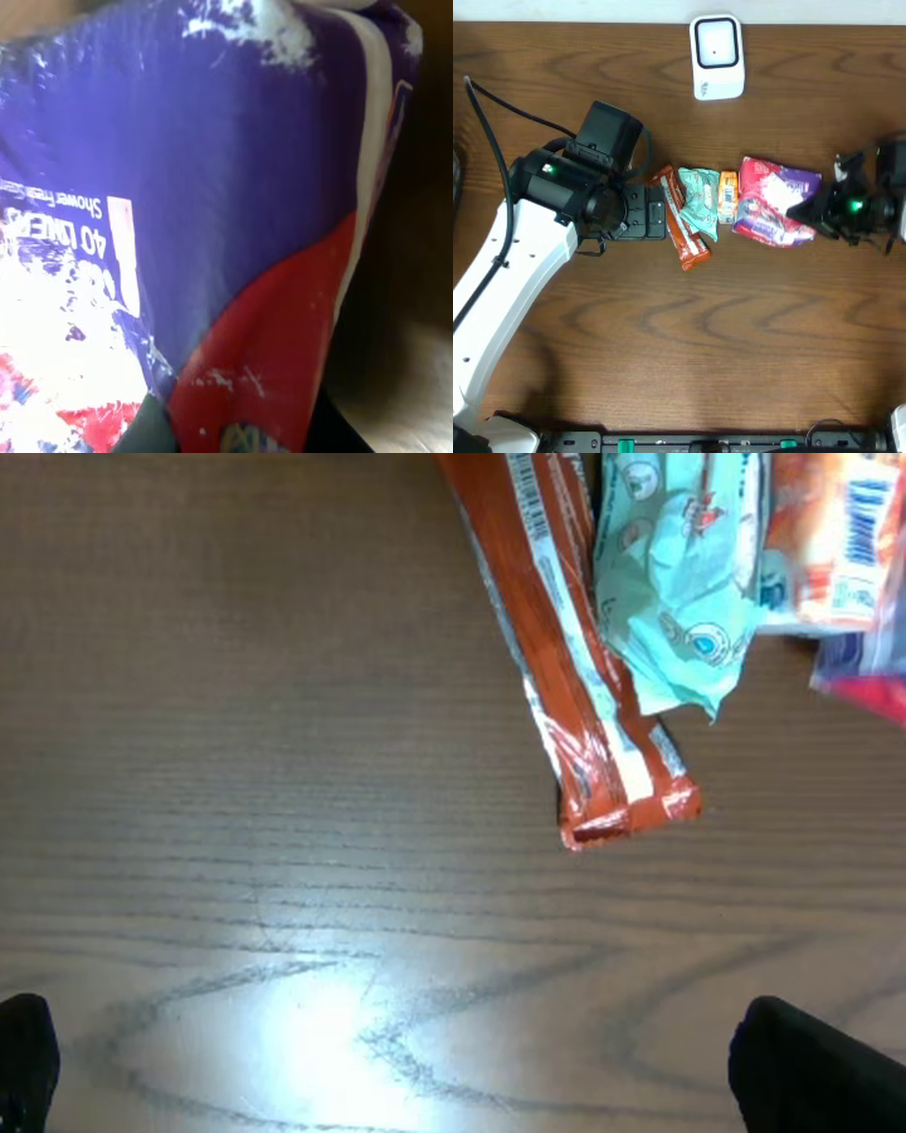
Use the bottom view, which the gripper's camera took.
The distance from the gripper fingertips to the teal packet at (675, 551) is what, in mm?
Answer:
around 180 millimeters
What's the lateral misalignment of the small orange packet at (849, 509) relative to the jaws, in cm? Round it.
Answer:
13 centimeters to the right
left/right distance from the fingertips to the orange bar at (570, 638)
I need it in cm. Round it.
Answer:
6 centimeters to the right
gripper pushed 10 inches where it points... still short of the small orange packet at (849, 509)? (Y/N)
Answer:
N
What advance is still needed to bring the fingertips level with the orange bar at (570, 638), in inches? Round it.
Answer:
around 6 inches
